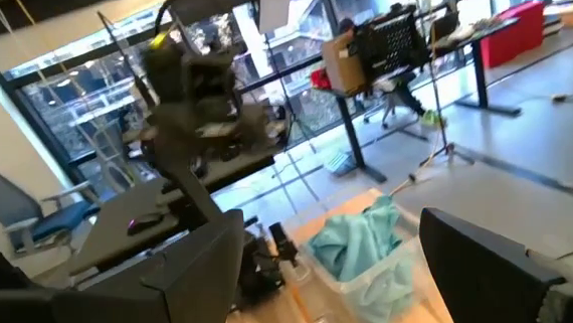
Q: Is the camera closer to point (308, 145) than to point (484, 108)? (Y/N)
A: N
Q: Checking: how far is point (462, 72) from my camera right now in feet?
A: 12.5
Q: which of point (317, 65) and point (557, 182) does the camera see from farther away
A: point (317, 65)
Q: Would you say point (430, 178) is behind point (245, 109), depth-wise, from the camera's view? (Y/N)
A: Y
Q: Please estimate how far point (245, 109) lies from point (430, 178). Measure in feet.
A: 7.6
